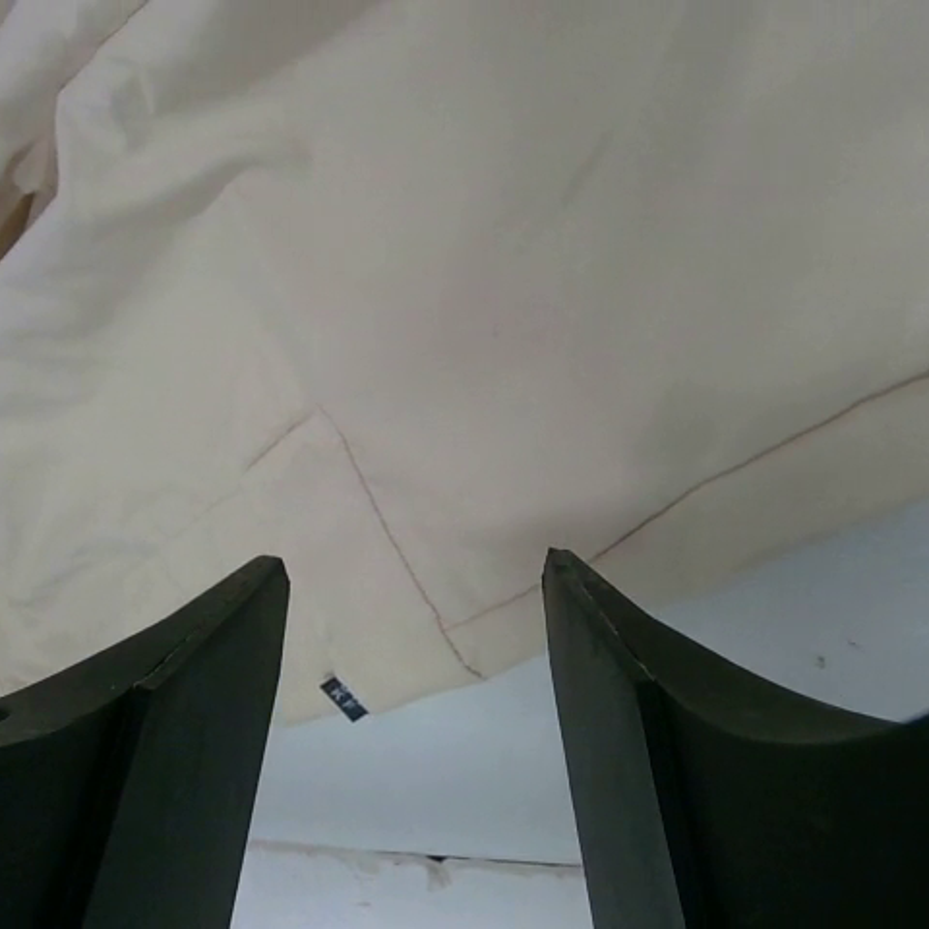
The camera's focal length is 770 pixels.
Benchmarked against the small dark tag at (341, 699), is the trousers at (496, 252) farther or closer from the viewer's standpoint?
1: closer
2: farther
1
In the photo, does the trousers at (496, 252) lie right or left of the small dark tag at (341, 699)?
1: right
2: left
1
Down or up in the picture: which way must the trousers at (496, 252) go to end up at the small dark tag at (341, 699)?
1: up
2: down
2
